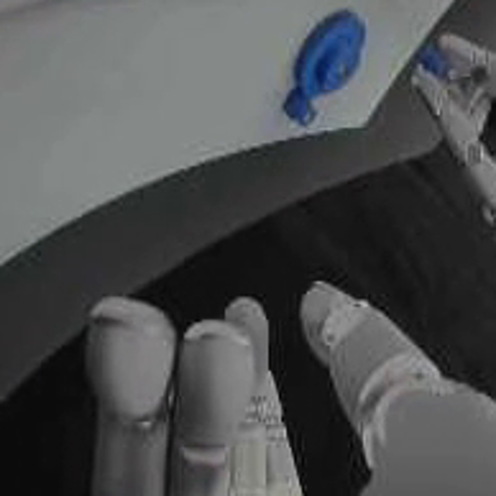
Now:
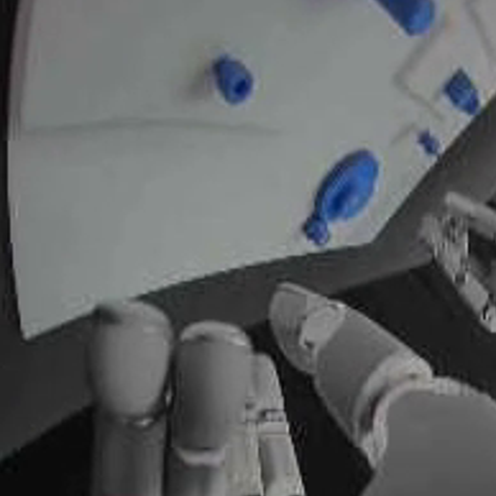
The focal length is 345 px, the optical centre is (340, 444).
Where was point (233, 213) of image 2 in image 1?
[200, 93]
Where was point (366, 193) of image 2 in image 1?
[353, 61]
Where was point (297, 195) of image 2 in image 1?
[273, 67]
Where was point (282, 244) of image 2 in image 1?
[261, 128]
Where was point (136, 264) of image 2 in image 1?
[94, 167]
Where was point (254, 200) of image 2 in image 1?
[223, 76]
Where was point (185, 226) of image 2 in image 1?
[144, 114]
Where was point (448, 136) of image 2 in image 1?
out of view
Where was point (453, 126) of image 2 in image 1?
out of view
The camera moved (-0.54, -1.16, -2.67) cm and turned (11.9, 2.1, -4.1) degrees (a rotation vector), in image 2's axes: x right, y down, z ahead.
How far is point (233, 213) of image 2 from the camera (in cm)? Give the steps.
Same point in image 1: (200, 93)
Lens distortion: too large to triangulate
Depth by eye ~ 21.0 cm
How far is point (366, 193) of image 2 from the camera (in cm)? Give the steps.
Same point in image 1: (353, 61)
Lens distortion: too large to triangulate
Depth by eye ~ 26.7 cm
